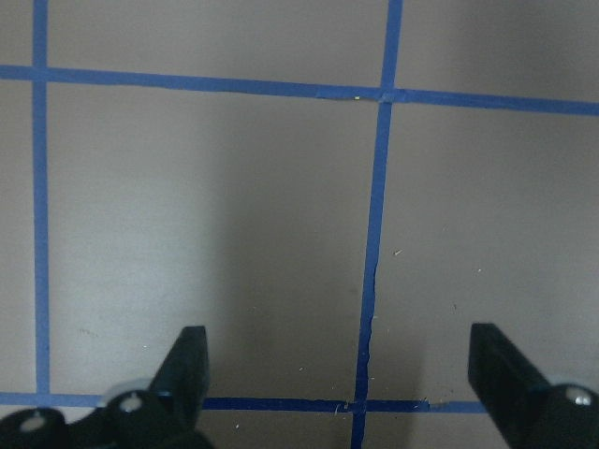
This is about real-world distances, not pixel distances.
| measured distance the point at [19, 333] to the point at [55, 267] | 2.2 in |
| proximity winner the point at [42, 415] vs the point at [55, 267] | the point at [42, 415] |
| the point at [19, 333] camera depth | 12.4 in |
| range to the point at [309, 134] | 12.5 in |
| the point at [331, 146] camera range | 12.6 in |
